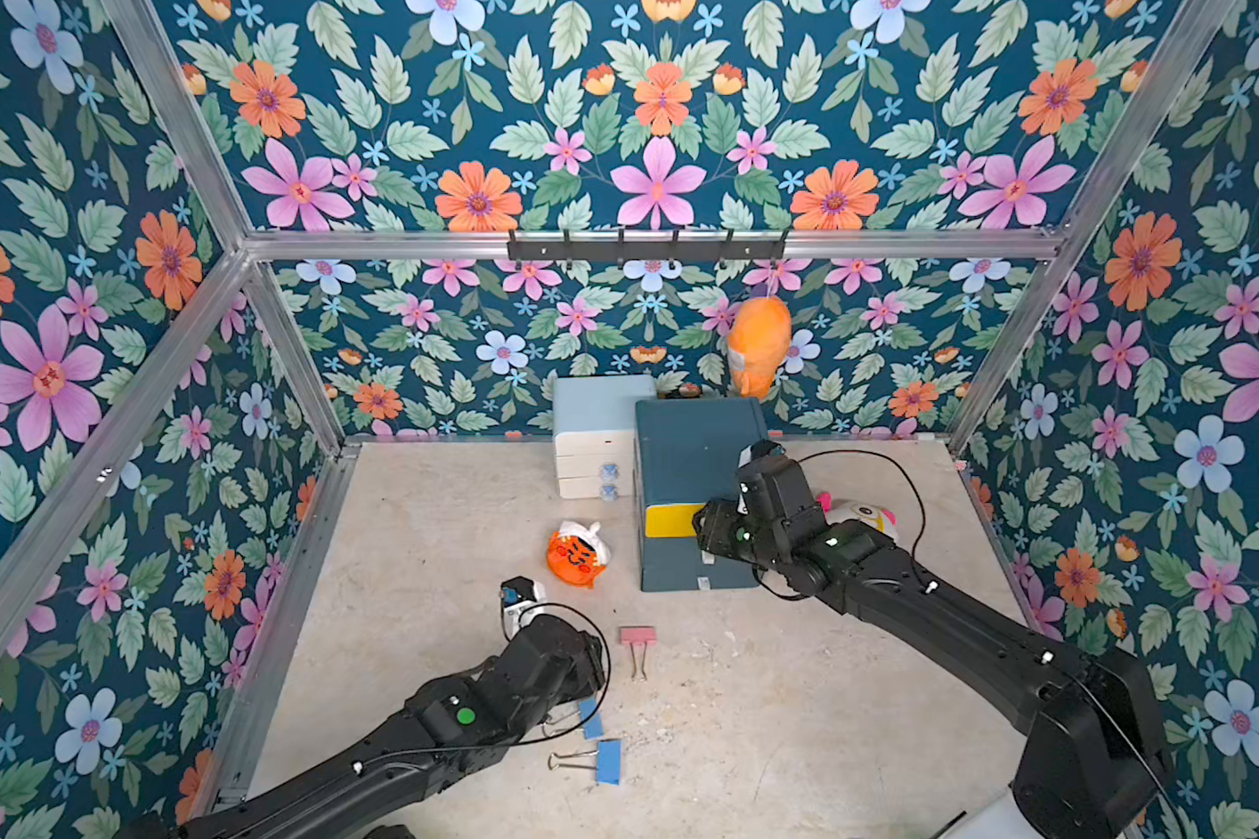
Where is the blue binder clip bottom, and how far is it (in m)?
(609, 766), 0.850 m
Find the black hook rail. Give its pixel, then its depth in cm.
(564, 251), 93.9 cm
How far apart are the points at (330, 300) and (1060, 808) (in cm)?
109.9
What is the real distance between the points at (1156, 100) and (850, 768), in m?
0.904
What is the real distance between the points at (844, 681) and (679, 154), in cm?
76.0
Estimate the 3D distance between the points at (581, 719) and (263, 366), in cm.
75.0
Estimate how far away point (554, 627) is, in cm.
62.3
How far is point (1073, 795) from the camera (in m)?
0.446
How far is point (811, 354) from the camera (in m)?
1.136
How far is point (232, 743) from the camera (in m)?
0.922
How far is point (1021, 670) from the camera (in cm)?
47.4
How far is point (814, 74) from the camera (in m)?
0.794
